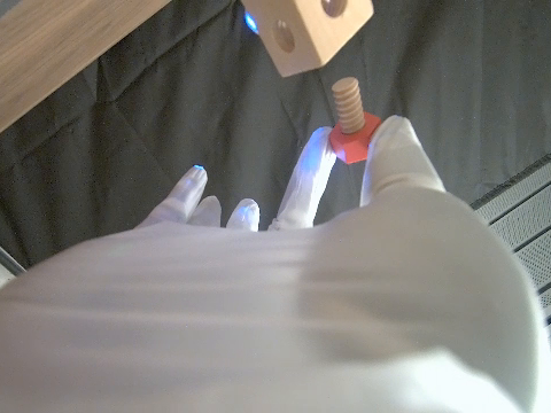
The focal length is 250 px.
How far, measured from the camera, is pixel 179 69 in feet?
1.542

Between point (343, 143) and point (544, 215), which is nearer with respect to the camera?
point (343, 143)

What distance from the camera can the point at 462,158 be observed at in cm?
77.5

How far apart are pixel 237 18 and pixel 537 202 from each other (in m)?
1.572

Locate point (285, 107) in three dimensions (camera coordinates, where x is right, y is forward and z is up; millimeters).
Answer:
(17, 559, 196)

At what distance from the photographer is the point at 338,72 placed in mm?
580

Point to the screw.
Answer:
(347, 125)

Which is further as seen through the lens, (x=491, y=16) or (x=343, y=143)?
(x=491, y=16)

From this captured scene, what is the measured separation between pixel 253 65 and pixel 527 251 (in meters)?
1.565

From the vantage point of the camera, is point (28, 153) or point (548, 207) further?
point (548, 207)

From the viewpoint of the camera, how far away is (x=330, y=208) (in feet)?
2.277

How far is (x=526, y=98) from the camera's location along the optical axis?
29.93 inches

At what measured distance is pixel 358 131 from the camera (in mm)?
121

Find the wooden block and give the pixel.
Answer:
(310, 29)

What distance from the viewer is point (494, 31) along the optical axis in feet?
2.179

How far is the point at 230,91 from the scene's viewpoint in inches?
20.03

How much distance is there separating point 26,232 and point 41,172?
0.133m

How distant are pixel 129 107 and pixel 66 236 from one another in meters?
0.299

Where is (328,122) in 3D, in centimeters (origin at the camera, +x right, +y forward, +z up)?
(11.7, 60.6, 17.7)
